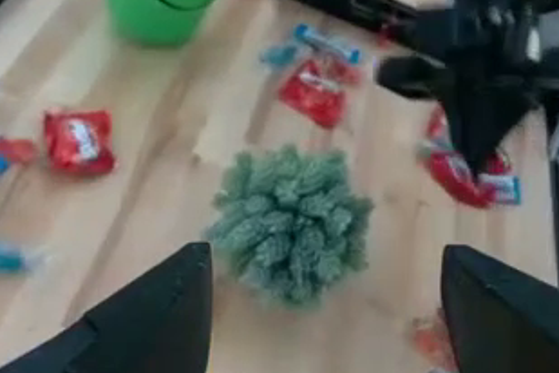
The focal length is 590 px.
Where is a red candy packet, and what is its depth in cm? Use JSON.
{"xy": [76, 131], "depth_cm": 58.7}
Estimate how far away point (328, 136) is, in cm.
70.9
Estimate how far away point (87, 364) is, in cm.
6.3
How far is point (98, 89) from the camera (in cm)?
64.5
